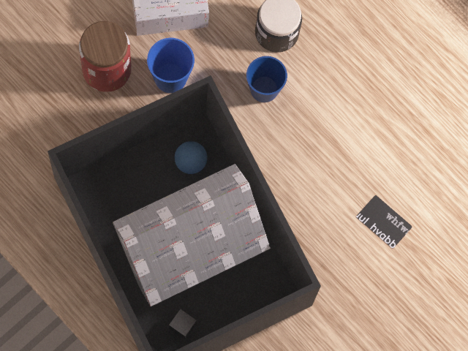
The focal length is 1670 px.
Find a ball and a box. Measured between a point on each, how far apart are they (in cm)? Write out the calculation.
Ball: at (191, 157), depth ≈ 286.2 cm
Box: at (192, 235), depth ≈ 266.1 cm
Gap in the image plane ≈ 12.6 cm
Depth gap = 286.2 - 266.1 = 20.1 cm
Distance = √(gap in the image plane² + depth gap²) = √(12.6² + 20.1²) = 23.7 cm
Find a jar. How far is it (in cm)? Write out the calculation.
Location: (278, 25)
Edge pixels: (255, 26), (300, 26)
Size in pixels = 300 - 255 = 45 px
Physical size ≈ 8.0 cm
Depth = focal length · physical size / size in pixels = 1670 · 8.0 / 45 = 296.9 cm
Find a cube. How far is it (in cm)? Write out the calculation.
Location: (182, 324)
Edge pixels: (174, 318), (191, 330)
Size in pixels = √((191 - 174)² + (330 - 318)²) = 21 px
Physical size ≈ 3.5 cm
Depth = focal length · physical size / size in pixels = 1670 · 3.5 / 21 = 278.3 cm
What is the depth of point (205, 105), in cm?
290.1
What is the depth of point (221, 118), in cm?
281.0
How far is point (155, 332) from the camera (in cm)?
283.5
